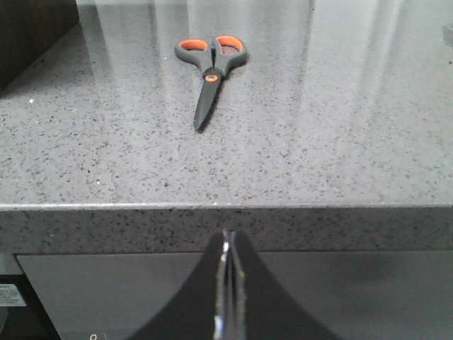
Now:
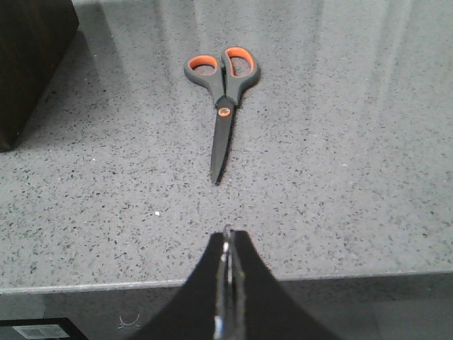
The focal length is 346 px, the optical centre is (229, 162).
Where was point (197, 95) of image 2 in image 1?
[185, 69]
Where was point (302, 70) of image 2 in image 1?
[289, 57]
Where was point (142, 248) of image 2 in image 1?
[117, 176]
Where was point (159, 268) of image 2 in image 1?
[133, 193]
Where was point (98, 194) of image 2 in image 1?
[75, 135]
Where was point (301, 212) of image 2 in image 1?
[283, 156]
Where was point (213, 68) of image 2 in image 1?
[203, 52]
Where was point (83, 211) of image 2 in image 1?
[58, 147]
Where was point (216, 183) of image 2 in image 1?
[199, 132]
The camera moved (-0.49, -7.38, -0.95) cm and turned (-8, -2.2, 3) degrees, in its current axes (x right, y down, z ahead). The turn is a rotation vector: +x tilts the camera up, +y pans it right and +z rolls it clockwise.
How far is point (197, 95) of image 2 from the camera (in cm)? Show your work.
Same point in image 1: (185, 69)
Lens distortion: small
Without the rotation = (185, 69) rotated by (8, 2.2, -3) degrees = (190, 18)
Shift in y = 18 − 95 = -77 px
Pixels from centre = 18 − 162 = -144 px
Depth = (focal length × move down − pixels from centre × move ahead) / shift = (346 × (-7.38) − (-144) × (-0.95)) / (-77) = (-2553.48 − 136.8) / (-77) = -2690.28 / (-77) = 34.9 cm
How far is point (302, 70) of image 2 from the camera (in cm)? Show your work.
Same point in image 1: (289, 57)
Lens distortion: small
Without the rotation = (289, 57) rotated by (8, 2.2, -3) degrees = (299, -3)
Shift in y = -3 − 70 = -73 px
Pixels from centre = -3 − 162 = -165 px
Depth = (focal length × move down − pixels from centre × move ahead) / shift = (346 × (-7.38) − (-165) × (-0.95)) / (-73) = (-2553.48 − 156.75) / (-73) = -2710.23 / (-73) = 37.1 cm
